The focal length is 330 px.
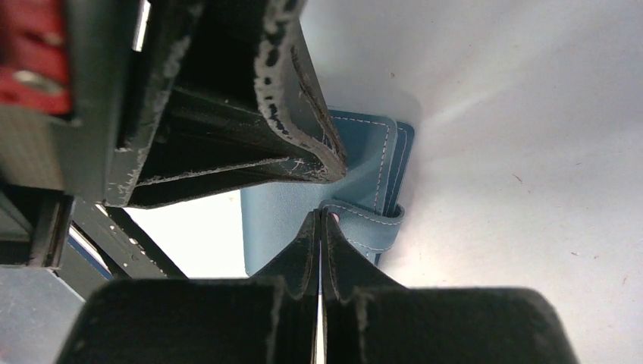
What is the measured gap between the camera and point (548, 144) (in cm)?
13.0

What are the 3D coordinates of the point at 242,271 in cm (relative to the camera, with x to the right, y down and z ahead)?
(-5.7, 6.2, 22.5)

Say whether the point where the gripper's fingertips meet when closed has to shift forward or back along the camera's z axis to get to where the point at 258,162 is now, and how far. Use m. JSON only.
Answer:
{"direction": "back", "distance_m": 0.049}

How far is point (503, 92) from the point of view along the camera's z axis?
125 millimetres

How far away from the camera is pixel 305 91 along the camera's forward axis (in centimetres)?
8.5

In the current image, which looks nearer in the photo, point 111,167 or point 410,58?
point 111,167

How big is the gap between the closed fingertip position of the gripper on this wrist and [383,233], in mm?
31

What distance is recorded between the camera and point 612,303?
159 millimetres

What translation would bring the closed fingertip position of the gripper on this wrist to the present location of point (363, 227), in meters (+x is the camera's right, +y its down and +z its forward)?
(0.020, 0.004, 0.005)

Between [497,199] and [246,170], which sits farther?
[497,199]

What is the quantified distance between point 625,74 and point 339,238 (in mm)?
114

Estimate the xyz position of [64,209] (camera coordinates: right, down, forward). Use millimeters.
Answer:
(-61, 6, 76)

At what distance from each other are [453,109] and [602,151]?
59mm

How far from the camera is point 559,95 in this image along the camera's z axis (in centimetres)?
12.1

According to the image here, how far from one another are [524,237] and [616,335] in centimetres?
7.8

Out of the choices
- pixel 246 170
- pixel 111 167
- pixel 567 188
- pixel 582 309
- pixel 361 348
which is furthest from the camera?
pixel 582 309

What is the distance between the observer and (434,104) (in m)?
0.135

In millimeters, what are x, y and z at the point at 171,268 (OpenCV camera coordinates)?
(-116, 65, 247)

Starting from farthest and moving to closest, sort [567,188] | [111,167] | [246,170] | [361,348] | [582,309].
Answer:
1. [582,309]
2. [567,188]
3. [246,170]
4. [111,167]
5. [361,348]

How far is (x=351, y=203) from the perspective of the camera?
15.5cm

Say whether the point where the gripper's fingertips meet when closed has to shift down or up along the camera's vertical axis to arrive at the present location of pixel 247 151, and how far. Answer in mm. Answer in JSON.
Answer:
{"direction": "up", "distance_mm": 26}

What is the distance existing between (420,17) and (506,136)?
59 millimetres

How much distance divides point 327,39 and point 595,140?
0.112 m

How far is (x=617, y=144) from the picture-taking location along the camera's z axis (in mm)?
124

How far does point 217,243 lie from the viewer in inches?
8.55

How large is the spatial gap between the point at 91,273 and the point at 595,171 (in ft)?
1.147

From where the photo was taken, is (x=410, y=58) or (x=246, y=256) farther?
(x=246, y=256)
